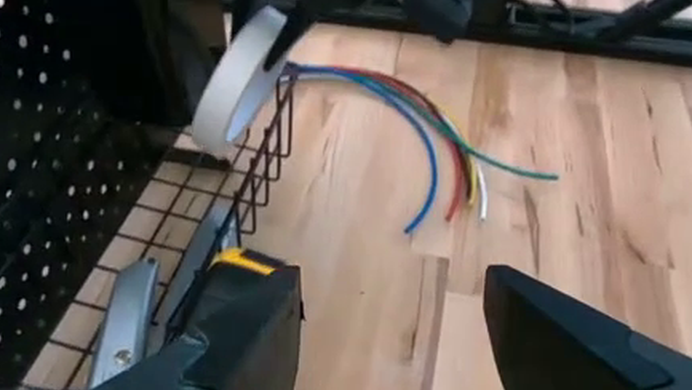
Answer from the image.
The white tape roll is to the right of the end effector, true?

No

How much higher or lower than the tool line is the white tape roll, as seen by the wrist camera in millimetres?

18 mm up

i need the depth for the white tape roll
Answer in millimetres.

Approx. 292 mm

